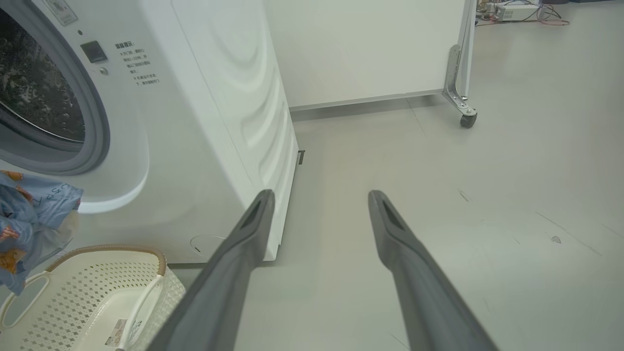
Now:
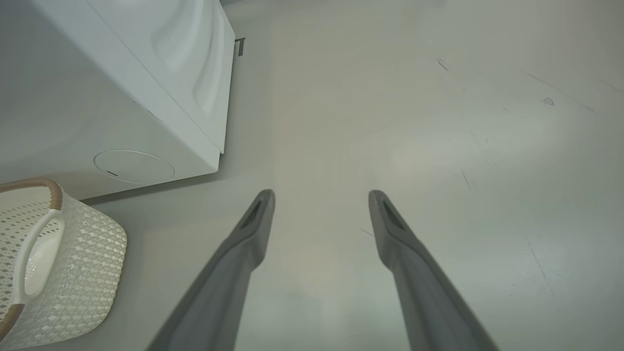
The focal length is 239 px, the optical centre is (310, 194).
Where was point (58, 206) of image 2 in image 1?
[163, 273]
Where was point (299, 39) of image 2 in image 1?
[347, 159]
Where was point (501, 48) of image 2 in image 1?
[514, 188]
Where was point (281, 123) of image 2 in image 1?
[327, 225]
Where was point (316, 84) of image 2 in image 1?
[358, 197]
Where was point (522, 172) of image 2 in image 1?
[534, 301]
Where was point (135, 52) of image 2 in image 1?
[249, 179]
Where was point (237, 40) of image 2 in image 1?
[299, 151]
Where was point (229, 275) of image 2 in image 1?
on the gripper
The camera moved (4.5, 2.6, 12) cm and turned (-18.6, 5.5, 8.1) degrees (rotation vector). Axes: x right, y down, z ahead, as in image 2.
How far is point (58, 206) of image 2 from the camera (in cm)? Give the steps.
Same point in image 1: (163, 273)
Lens distortion: too large to triangulate
Depth by eye ≈ 31.3 cm
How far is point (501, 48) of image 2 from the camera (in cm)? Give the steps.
Same point in image 1: (514, 188)
Lens distortion: too large to triangulate
Depth by eye ≈ 49.5 cm
